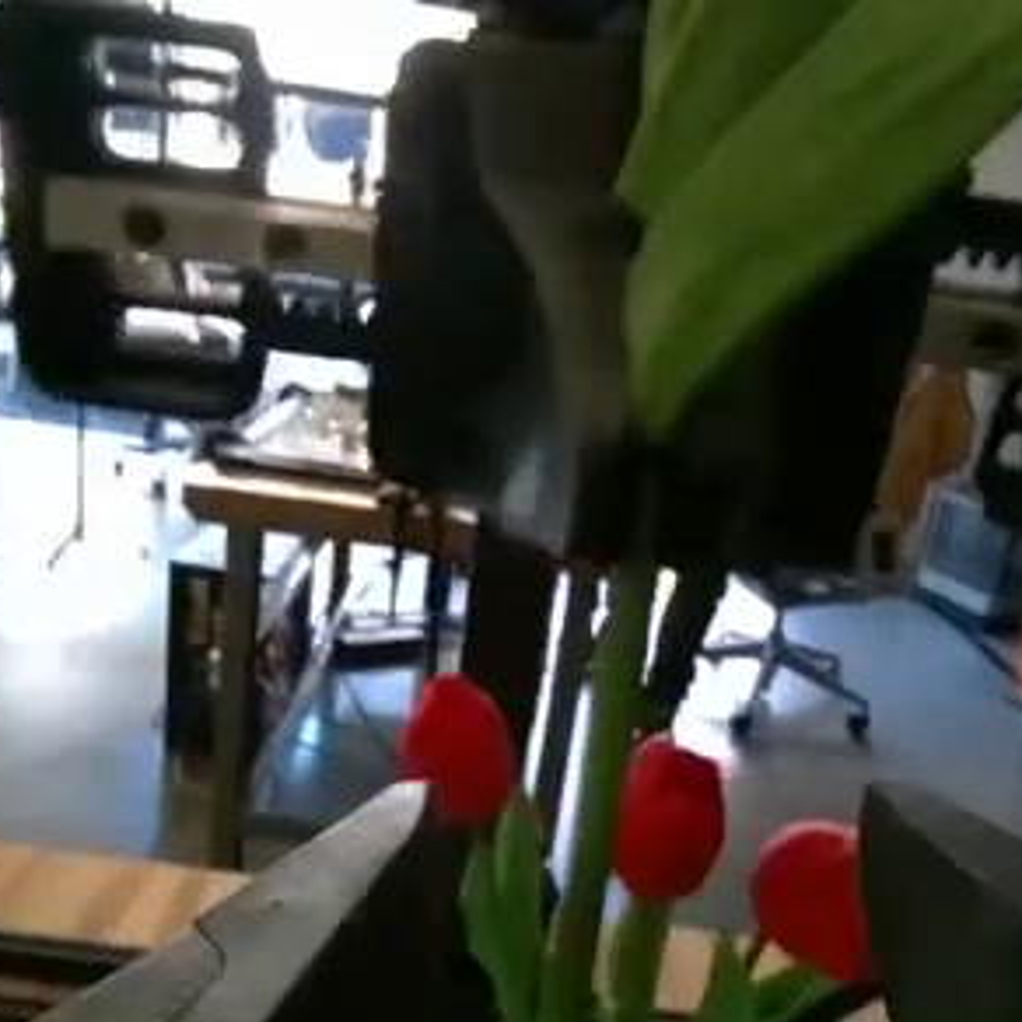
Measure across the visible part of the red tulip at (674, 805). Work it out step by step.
Real size ≈ 3.9 cm
Edge pixels: (661, 897), (682, 751)
Size in the image = sqrt((682 - 661)^2 + (897 - 751)^2) = 148 px
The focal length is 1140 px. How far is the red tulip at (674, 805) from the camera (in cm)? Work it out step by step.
Distance = focal length * real size / size in the image = 1140 * 3.9 / 148 = 30.0 cm
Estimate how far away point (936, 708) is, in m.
3.835
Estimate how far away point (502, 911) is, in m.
0.359
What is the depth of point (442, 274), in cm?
15.7
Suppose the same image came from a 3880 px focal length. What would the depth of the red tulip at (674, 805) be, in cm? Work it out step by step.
Distance = focal length * real size / size in the image = 3880 * 3.9 / 148 = 102.2 cm
